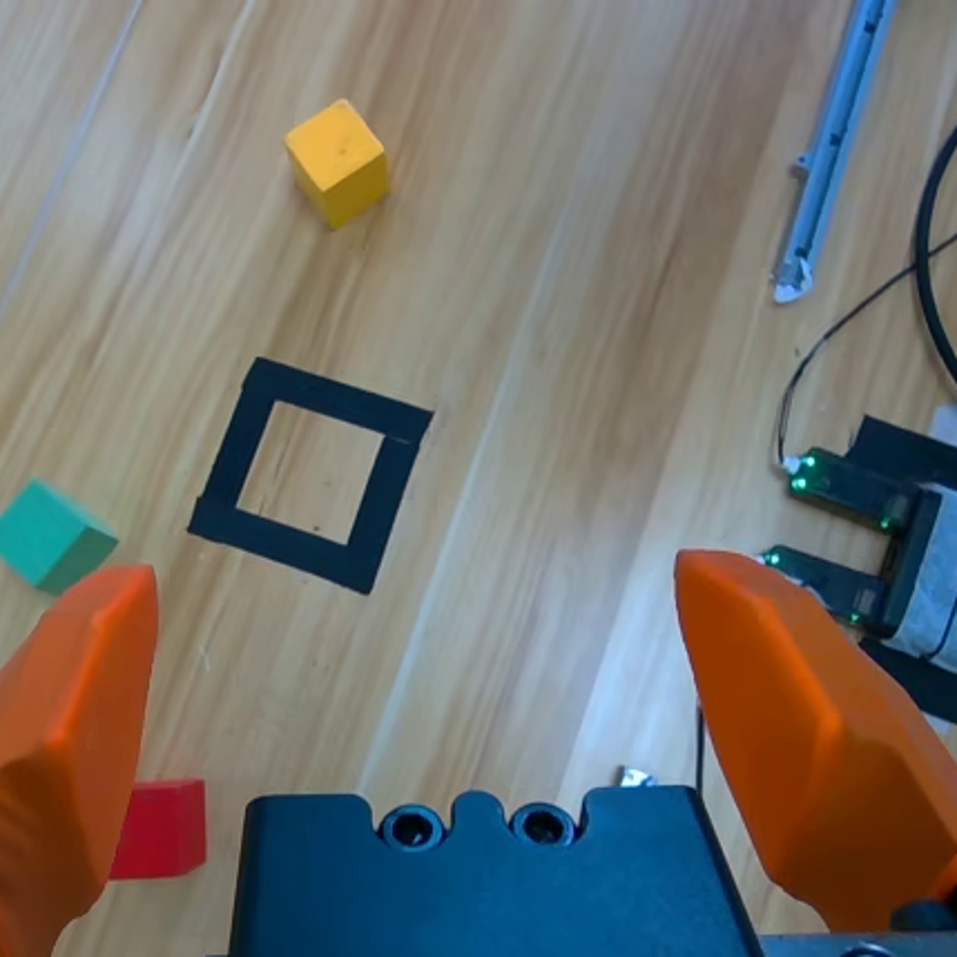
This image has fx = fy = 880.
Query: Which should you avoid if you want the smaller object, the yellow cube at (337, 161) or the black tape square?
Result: The black tape square
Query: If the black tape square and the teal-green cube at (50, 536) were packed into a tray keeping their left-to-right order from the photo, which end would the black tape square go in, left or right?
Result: Right
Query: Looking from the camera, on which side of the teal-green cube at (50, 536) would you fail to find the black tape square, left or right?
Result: Left
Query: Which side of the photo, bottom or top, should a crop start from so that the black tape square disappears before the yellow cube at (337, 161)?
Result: Bottom
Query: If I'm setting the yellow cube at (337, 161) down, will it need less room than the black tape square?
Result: Yes
